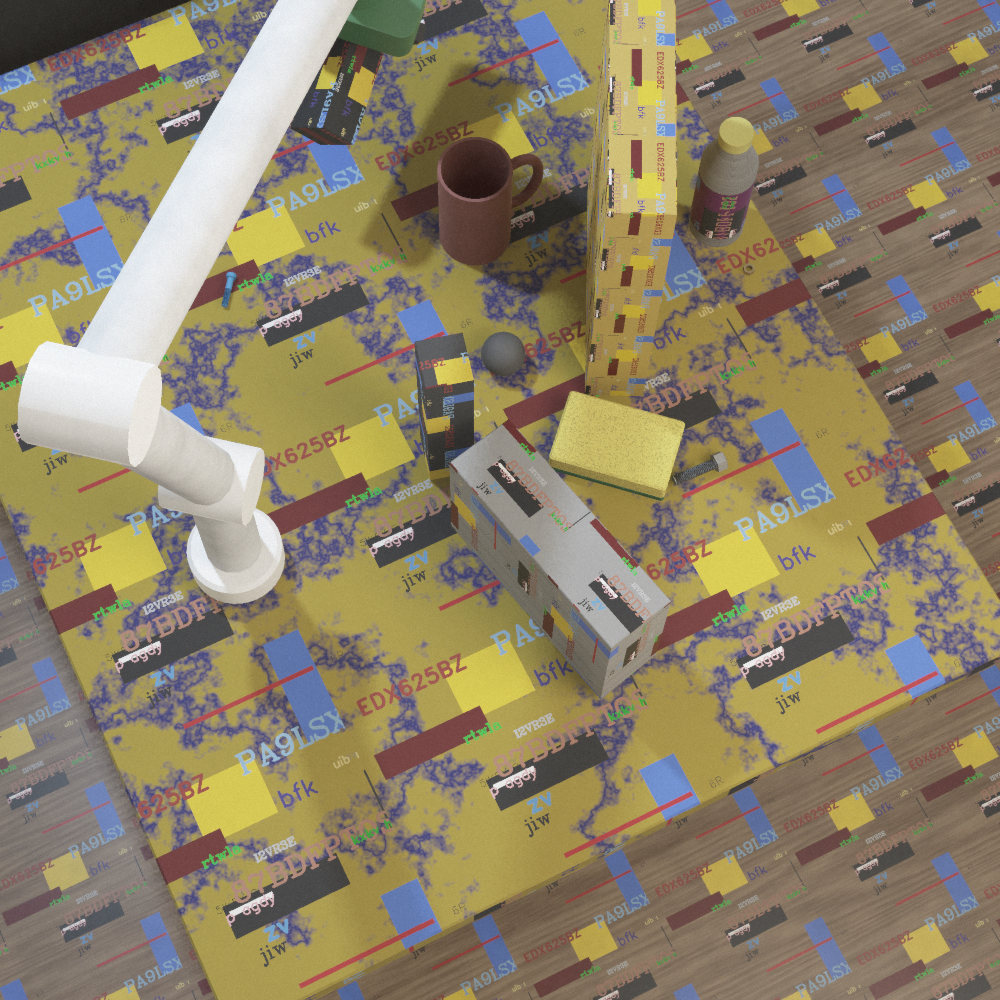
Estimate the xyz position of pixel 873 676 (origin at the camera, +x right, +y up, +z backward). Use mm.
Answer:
(321, -152, -1687)

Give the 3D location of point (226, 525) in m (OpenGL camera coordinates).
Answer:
(-0.220, -0.020, -1.578)

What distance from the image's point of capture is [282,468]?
1753 millimetres

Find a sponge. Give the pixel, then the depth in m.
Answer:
(616,445), 1.736 m

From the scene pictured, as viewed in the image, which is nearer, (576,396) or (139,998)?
(576,396)

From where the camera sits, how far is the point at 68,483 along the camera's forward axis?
68.69 inches

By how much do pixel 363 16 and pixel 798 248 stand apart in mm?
1154

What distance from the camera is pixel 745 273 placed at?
183.0 centimetres

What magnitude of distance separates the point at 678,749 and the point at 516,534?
0.798ft

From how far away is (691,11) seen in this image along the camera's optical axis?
2783 mm

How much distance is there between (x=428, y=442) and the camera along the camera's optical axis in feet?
5.49

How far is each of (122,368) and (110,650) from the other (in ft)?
1.90

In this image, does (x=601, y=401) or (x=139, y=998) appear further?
(x=139, y=998)

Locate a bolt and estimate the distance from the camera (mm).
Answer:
(228, 288), 1812 mm

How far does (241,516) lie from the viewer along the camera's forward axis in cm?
152.3

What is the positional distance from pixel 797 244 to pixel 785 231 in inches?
0.98

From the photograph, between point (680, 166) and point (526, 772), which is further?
point (680, 166)

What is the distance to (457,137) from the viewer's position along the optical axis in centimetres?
188.4

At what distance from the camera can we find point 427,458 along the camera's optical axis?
1722 millimetres
